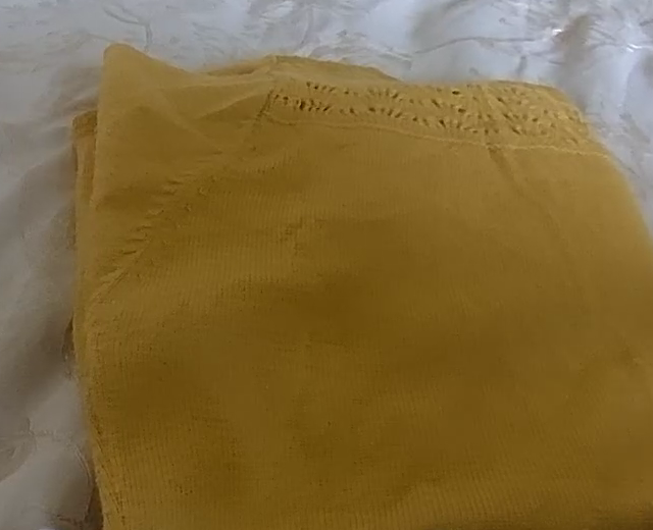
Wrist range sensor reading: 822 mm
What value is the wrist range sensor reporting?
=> 822 mm
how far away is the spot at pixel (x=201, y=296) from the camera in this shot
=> The camera is 24.0 centimetres from the spot at pixel (x=201, y=296).
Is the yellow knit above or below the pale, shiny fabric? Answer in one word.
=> Above
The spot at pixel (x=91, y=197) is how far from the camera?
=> Its depth is about 27.3 centimetres.
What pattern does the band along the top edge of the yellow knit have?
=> It has a lacy pattern of small holes.
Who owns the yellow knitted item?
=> The photo can't show that.
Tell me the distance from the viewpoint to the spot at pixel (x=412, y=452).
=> It's 21.9 centimetres away.
